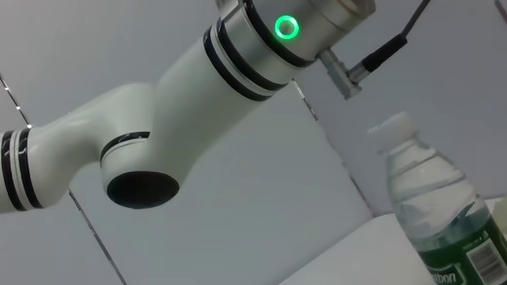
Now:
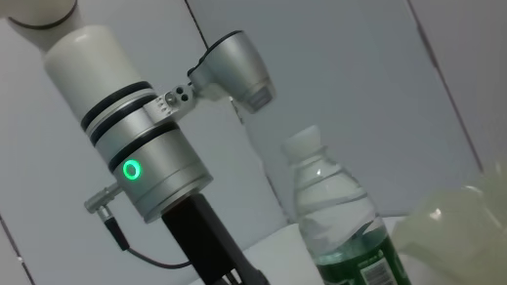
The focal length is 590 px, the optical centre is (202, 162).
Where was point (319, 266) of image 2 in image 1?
[421, 253]
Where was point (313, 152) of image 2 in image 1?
[404, 138]
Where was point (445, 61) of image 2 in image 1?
out of view
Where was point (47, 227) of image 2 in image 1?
[137, 237]
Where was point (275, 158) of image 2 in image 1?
[355, 151]
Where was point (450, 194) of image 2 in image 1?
out of view
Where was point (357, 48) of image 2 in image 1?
[433, 31]
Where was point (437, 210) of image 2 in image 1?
out of view
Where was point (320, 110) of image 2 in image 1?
[399, 98]
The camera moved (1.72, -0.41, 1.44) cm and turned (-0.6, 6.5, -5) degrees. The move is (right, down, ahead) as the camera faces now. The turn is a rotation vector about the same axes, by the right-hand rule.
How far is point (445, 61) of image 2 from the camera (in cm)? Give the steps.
In image 1: out of view, so can't triangulate
Estimated depth ≈ 59.9 cm
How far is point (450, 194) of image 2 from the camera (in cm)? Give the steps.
In image 1: out of view, so can't triangulate
Estimated depth ≈ 56.4 cm
